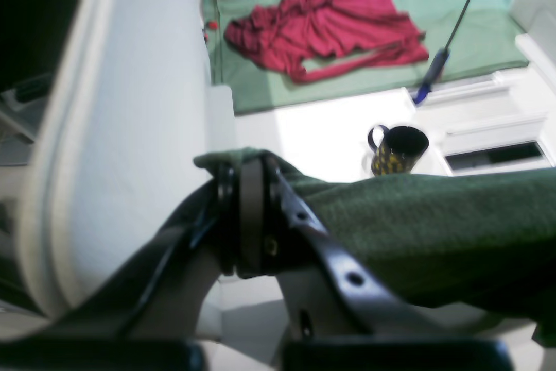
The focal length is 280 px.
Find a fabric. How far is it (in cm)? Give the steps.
Position in the image: (301, 30)
Endpoints: (229, 41), (419, 41)
Apparent span = 419 - 229 = 190 px
True span: about 54.2 cm
Depth = focal length * true span / apparent span = 280 * 54.2 / 190 = 79.9 cm
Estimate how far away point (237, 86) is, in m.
0.782
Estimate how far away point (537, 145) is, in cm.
61.3
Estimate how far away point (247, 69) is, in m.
0.810
